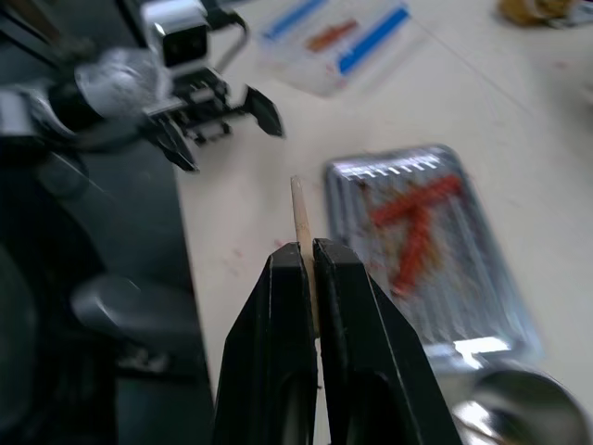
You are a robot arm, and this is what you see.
[request] I want to know how far the spot at pixel (x=214, y=17) is from the camera. Measure in cm.
[reply] 31.3 cm
[request] which one closer to camera, the spot at pixel (x=179, y=36) or the spot at pixel (x=70, y=141)?
[reply] the spot at pixel (x=179, y=36)
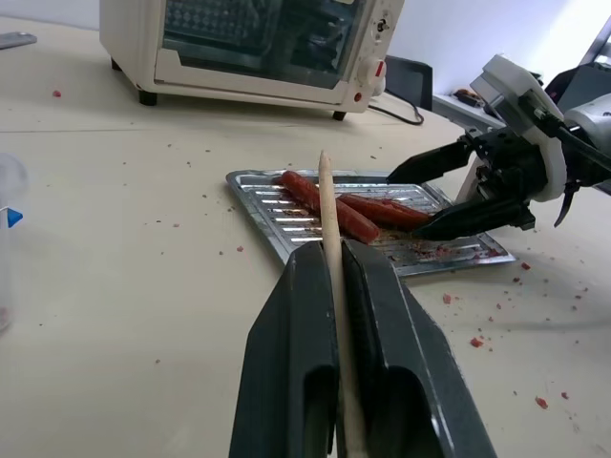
[request] I want to know how far the thin pale wooden skewer @ (x=328, y=215) is from the camera. Measure in cm.
[reply] 11.6 cm
[request] which one closer to camera, the spot at pixel (x=553, y=326) or the spot at pixel (x=263, y=136)?
[reply] the spot at pixel (x=553, y=326)
